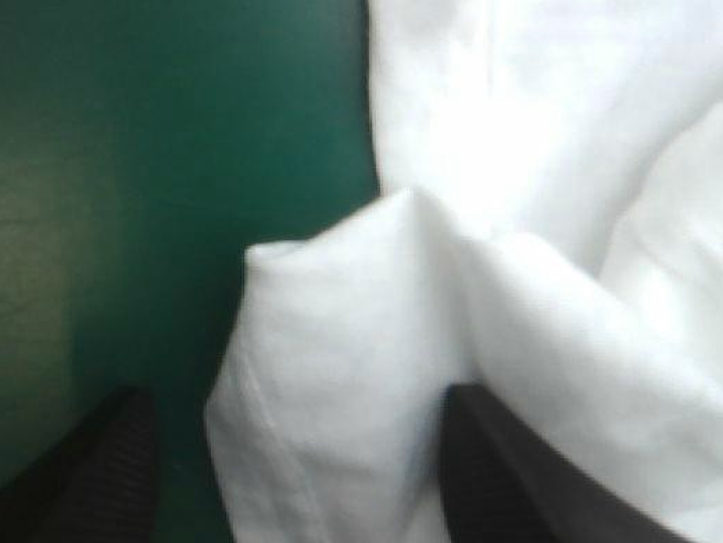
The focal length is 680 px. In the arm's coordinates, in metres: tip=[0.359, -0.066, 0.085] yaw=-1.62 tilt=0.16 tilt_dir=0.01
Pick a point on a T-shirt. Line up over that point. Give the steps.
T-shirt: at (333, 331)
Going straight down, the gripper lands at: (308, 433)
Offset right in the picture ≈ 0.004 m
Offset up in the picture ≈ 0.021 m
Picture right, in the arm's axes = (cos(yaw), sin(yaw)) = (cos(-1.62), sin(-1.62)) = (-0.049, -0.999)
Picture up, in the arm's axes = (-sin(yaw), cos(yaw)) = (0.999, -0.049)
Move = offset right * picture right + offset up * picture up = 0.004 * (-0.049, -0.999) + 0.021 * (0.999, -0.049) = (0.021, -0.005) m
Goal = tip + move = (0.359, -0.066) + (0.021, -0.005) = (0.380, -0.071) m
Length of the move = sqrt(0.021^2 + (-0.005)^2) = 0.022 m
Lined up before moving (within 0.02 m)? 0.022 >= 0.02, so no
